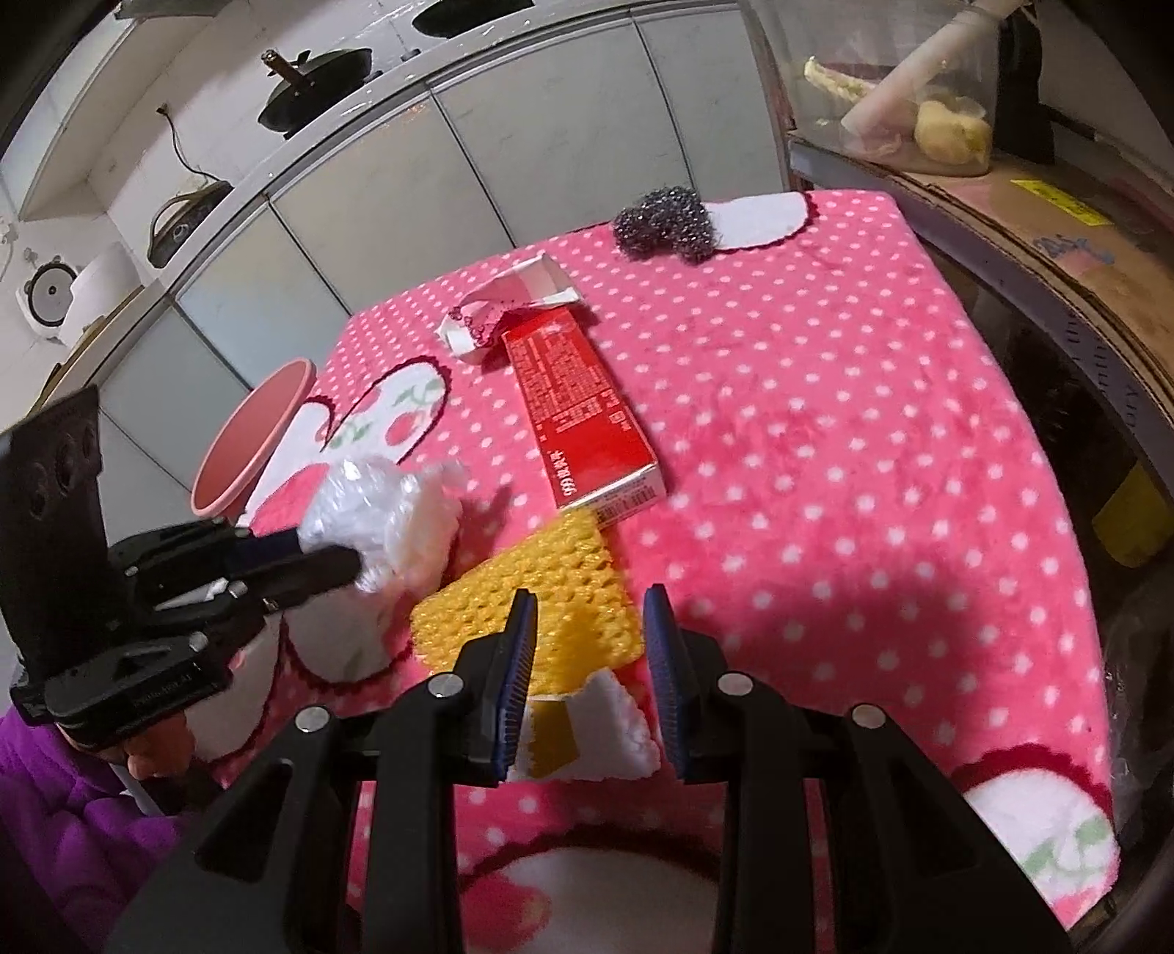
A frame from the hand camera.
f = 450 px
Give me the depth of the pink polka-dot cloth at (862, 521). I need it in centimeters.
14.0 cm

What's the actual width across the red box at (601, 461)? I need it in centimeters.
4.0 cm

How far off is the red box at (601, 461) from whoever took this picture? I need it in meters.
0.169 m

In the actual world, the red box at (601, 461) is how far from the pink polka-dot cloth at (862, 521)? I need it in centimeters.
10.0 cm

